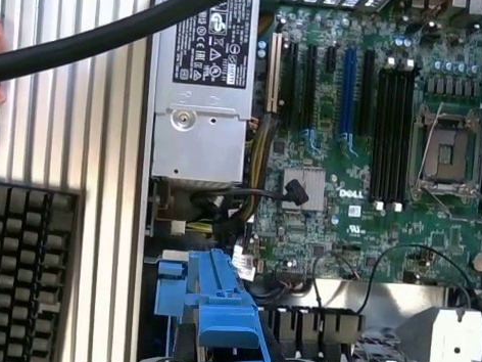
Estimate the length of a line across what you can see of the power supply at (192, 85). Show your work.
Real span ≈ 6.6 cm
Edge pixels: (155, 82), (252, 90)
Span in pixels = √((252 − 155)² + (90 − 82)²) = 97 px
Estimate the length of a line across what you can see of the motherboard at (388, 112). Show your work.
Real span ≈ 29.2 cm
Edge pixels: (380, 281), (393, 12)
Span in pixels = √((393 − 380)² + (281 − 12)²) = 269 px
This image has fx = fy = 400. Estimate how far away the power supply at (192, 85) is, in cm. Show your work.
Depth = focal length × real span / span in pixels = 400 × 6.6 / 97 = 27.2 cm
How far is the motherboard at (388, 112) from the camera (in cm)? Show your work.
Depth = focal length × real span / span in pixels = 400 × 29.2 / 269 = 43.4 cm
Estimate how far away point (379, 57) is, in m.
0.429
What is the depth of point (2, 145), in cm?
43.8
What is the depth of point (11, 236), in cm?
41.1
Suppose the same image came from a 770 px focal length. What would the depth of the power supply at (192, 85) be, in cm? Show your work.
Depth = focal length × real span / span in pixels = 770 × 6.6 / 97 = 52.4 cm
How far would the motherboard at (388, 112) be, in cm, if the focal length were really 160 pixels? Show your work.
Depth = focal length × real span / span in pixels = 160 × 29.2 / 269 = 17.4 cm
